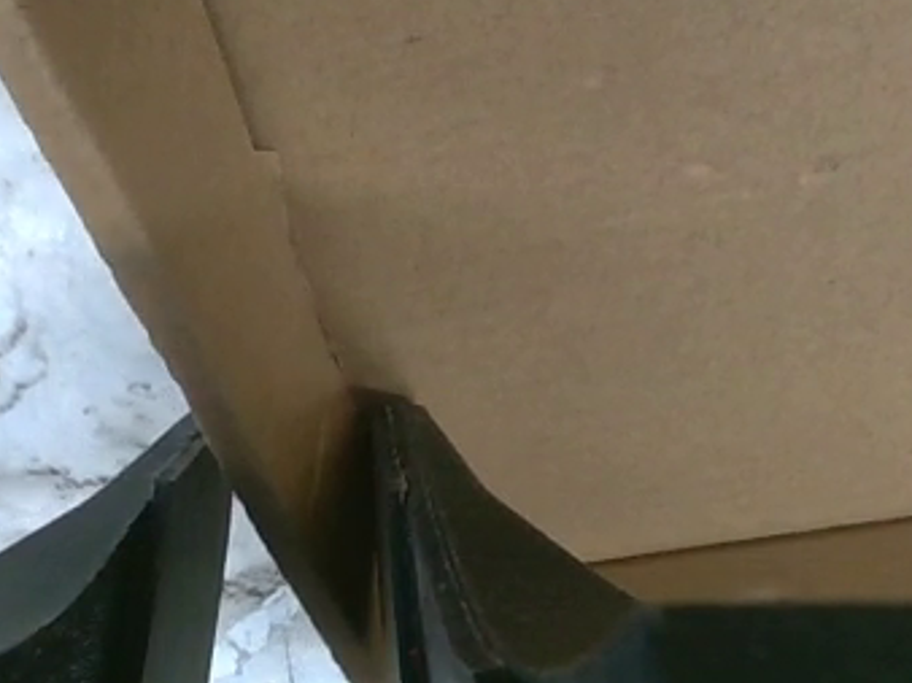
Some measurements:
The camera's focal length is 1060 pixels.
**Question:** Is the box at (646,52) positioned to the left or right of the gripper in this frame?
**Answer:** right

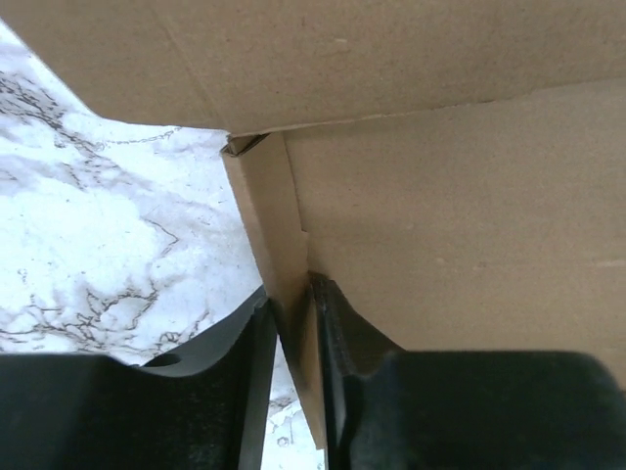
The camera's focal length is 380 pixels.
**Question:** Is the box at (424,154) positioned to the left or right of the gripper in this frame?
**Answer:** right

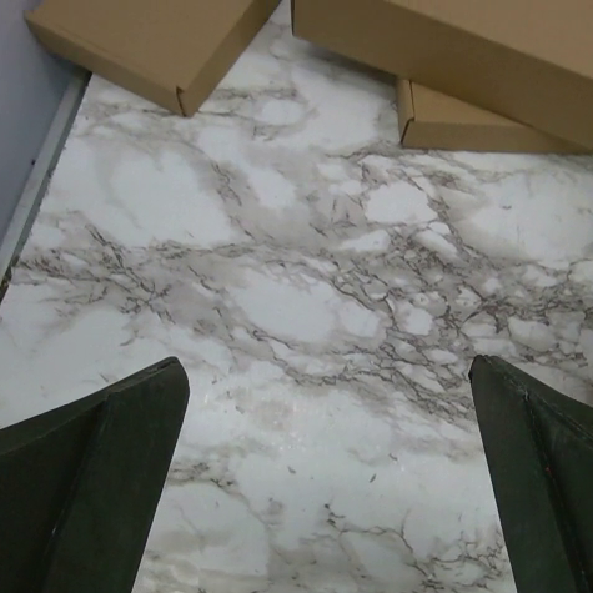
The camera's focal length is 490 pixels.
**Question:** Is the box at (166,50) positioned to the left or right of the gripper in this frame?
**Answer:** left

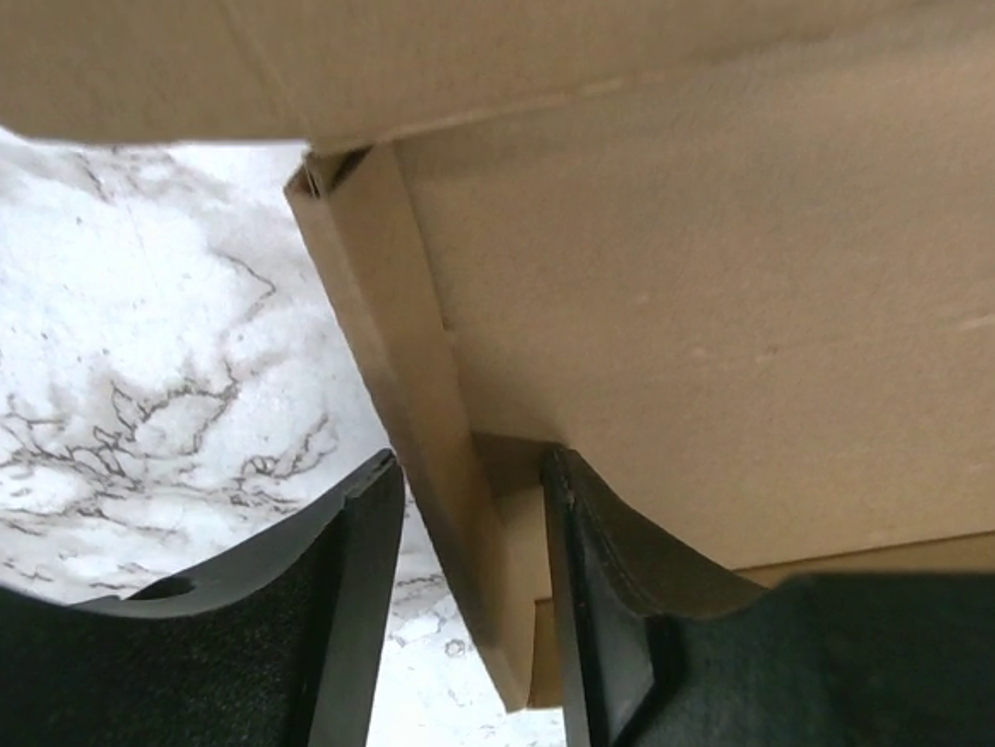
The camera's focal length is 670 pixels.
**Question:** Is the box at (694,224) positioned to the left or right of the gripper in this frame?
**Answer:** right

